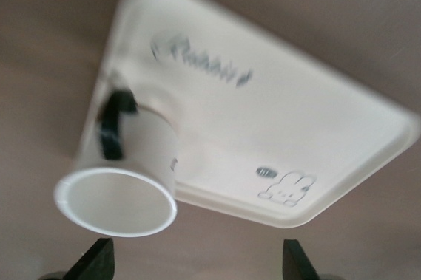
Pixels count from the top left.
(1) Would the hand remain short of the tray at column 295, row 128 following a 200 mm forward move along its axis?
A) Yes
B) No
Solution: B) No
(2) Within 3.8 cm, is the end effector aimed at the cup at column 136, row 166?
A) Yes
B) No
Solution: B) No
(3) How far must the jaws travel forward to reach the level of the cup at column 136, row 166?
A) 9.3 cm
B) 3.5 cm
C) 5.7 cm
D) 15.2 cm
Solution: C) 5.7 cm
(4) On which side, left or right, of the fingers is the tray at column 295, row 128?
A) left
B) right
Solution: B) right
